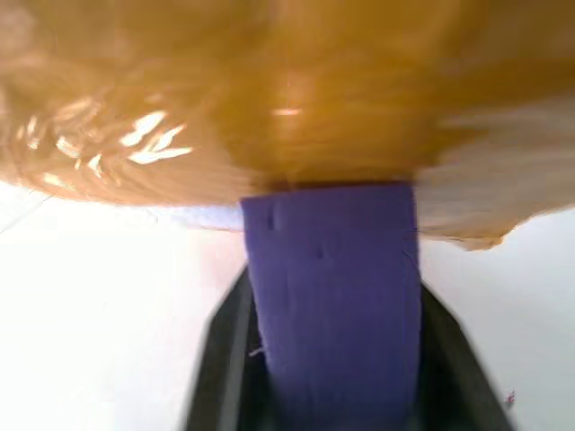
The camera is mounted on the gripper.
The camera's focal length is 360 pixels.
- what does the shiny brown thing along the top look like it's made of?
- Glossy plastic film or tape
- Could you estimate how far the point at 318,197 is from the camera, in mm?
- 55 millimeters
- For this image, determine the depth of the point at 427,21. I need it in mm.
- 38 millimeters
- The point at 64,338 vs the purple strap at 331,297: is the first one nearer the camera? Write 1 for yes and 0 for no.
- 0
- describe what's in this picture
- A purple-covered gripper finger with black parts on either side reaches up to a shiny, translucent amber-brown item over a white surface.
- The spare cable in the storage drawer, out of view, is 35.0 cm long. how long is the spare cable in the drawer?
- The spare cable is 35.0 cm long.
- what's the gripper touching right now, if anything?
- Looks like the shiny brown item
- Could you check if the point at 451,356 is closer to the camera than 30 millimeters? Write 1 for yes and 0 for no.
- 0
